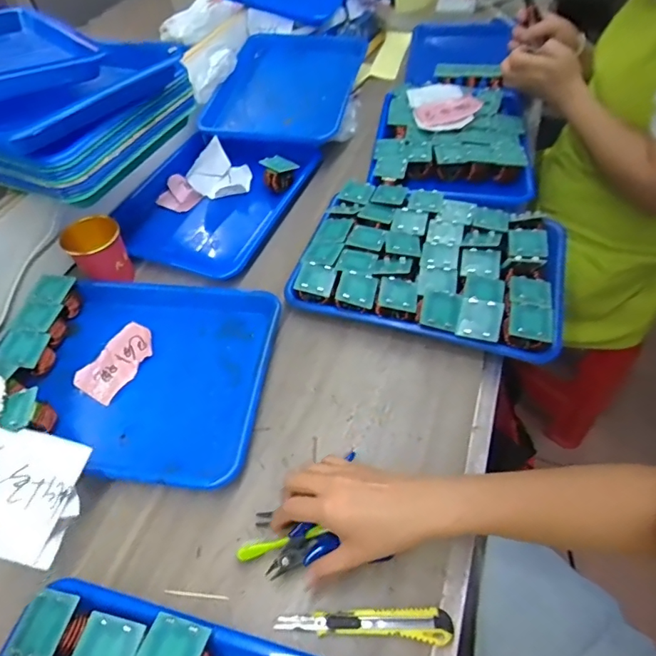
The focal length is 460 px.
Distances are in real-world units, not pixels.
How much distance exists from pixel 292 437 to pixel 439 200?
1.344 ft

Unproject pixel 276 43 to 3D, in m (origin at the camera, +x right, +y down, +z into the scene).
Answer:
(-0.116, -0.638, 1.033)

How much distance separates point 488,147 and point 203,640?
2.610 feet

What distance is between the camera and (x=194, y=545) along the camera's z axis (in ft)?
1.413

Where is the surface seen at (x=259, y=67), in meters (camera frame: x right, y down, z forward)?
(-0.148, -0.561, 0.992)

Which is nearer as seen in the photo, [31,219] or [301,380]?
[301,380]

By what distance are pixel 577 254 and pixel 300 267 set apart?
60.6cm

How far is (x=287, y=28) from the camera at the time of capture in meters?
1.006

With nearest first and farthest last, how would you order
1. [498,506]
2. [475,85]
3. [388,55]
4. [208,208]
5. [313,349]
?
[498,506]
[313,349]
[208,208]
[475,85]
[388,55]

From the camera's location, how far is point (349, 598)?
1.297ft

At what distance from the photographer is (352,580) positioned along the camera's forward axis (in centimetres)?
40.6

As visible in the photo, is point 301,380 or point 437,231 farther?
point 437,231

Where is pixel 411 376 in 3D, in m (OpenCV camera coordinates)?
(0.097, 0.057, 0.538)

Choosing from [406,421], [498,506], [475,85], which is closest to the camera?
[498,506]

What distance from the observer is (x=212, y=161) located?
80.0 cm

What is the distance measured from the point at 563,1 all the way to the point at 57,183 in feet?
5.332

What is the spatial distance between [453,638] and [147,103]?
64.8cm

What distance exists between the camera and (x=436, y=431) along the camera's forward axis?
0.489 m

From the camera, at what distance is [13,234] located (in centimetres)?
57.4

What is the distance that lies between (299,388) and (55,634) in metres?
0.296

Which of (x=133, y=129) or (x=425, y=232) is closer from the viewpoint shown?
(x=133, y=129)

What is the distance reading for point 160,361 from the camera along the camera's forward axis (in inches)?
22.00

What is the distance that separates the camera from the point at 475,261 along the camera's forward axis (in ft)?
1.921
